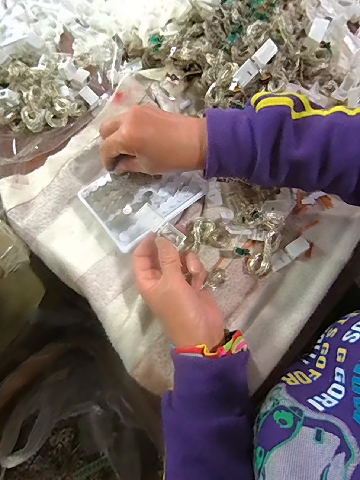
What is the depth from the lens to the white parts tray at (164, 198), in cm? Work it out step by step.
Opposite edges: (106, 232), (198, 173)
Real size parallel to the image plane ≈ 13.1 cm
Size in the image = √((198 − 106)² + (232 − 173)²) = 109 px
Focal length ≈ 300 px
Distance from the camera = focal length × real size / size in the image = 300 × 13.1 / 109 = 36.1 cm
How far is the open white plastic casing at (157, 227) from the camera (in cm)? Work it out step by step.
Opposite edges: (138, 210), (182, 248)
Real size parallel to the image plane ≈ 6.1 cm
Size in the image = √((182 − 138)² + (248 − 210)²) = 58 px
Distance from the camera = focal length × real size / size in the image = 300 × 6.1 / 58 = 31.6 cm
